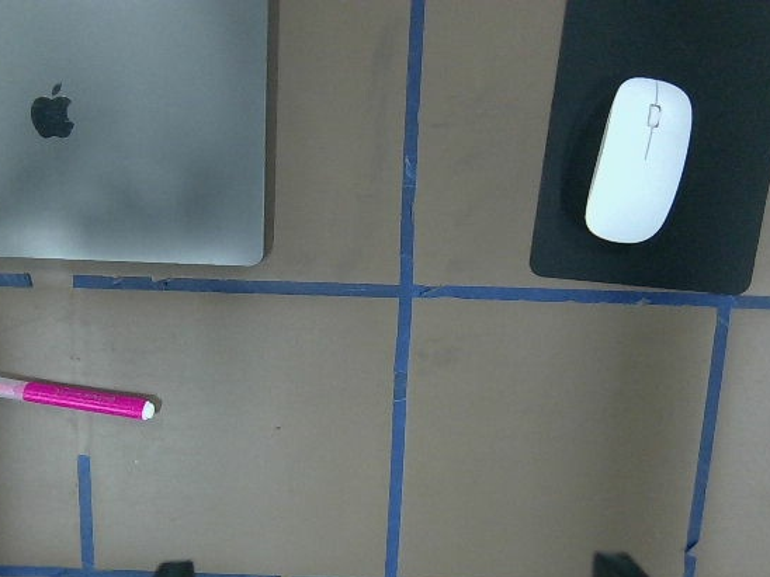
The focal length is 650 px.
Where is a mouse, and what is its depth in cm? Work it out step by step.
Location: (640, 164)
Edge pixels: (619, 242), (662, 80)
Size in pixels = √((662 - 619)² + (242 - 80)²) = 168 px
Real size ≈ 11.3 cm
Distance from the camera = focal length · real size / size in pixels = 650 · 11.3 / 168 = 43.7 cm
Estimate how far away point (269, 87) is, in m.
0.462
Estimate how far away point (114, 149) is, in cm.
46.5
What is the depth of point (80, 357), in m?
0.501
